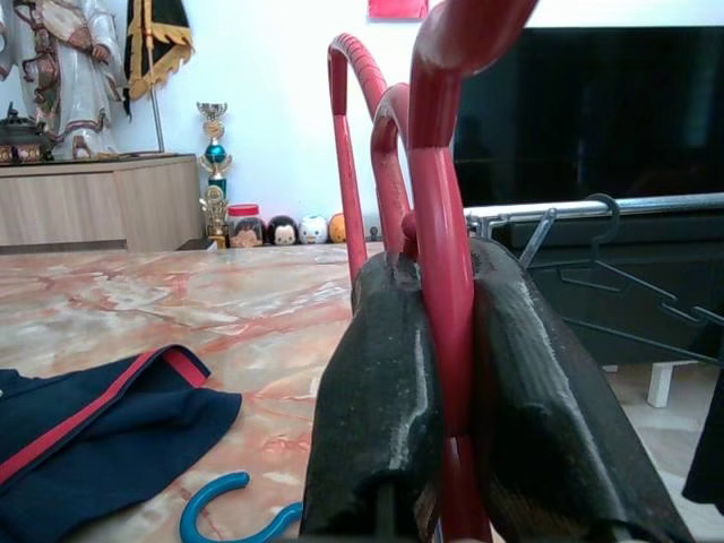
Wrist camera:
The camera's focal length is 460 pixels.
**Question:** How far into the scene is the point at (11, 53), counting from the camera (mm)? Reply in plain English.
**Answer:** Relative to the camera, the point at (11, 53) sits at a depth of 1152 mm.

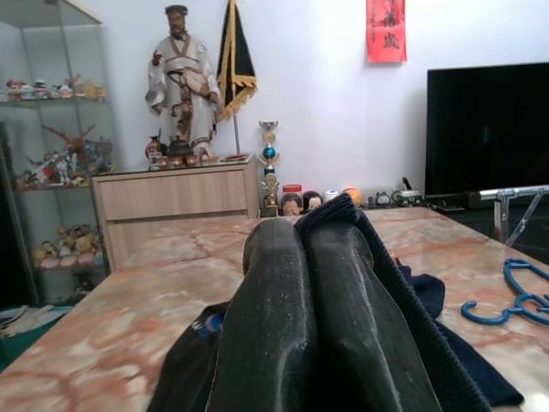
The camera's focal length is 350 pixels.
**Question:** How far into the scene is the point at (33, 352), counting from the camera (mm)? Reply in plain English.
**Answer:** Relative to the camera, the point at (33, 352) sits at a depth of 482 mm.

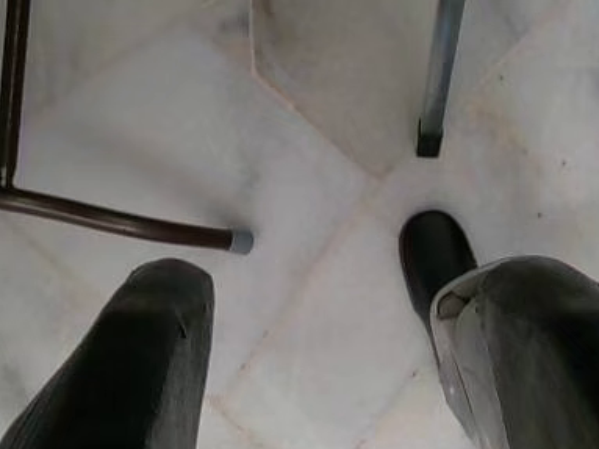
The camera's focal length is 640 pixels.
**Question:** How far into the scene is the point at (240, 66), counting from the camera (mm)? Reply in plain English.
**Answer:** Relative to the camera, the point at (240, 66) sits at a depth of 644 mm.

